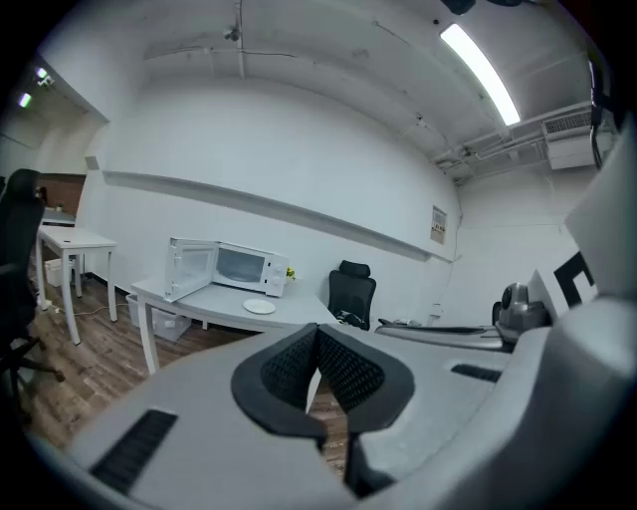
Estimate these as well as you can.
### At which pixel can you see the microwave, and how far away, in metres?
(x=243, y=267), 0.9 metres

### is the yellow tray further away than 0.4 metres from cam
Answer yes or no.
no yellow tray in this image

